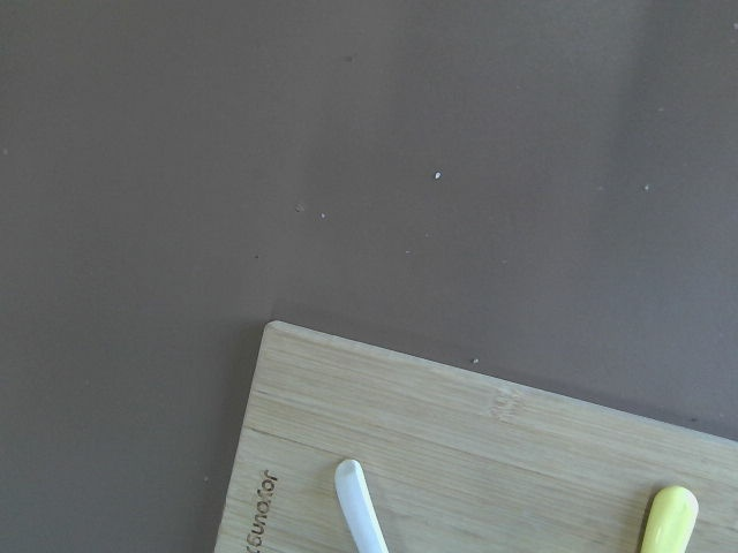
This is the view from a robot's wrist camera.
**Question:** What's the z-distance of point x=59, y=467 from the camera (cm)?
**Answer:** 35.6 centimetres

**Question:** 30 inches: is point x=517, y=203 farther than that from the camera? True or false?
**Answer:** False

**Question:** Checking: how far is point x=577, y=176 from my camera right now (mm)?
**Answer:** 297 millimetres

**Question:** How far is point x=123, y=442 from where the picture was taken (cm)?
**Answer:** 34.7 centimetres

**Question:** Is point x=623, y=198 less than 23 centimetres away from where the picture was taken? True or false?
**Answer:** False

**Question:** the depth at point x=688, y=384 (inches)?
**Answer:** 11.4 inches

